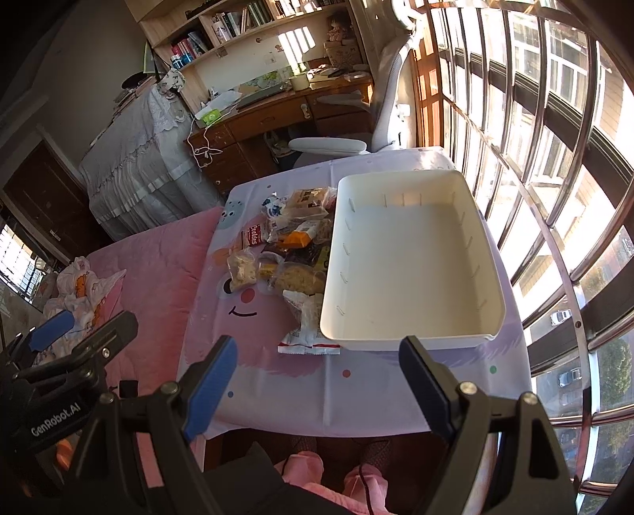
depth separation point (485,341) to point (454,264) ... 0.13 meters
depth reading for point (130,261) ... 1.01 meters
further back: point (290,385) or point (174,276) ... point (174,276)
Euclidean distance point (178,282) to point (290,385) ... 0.65 meters
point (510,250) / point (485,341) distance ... 0.39 meters
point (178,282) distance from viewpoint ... 0.78 meters
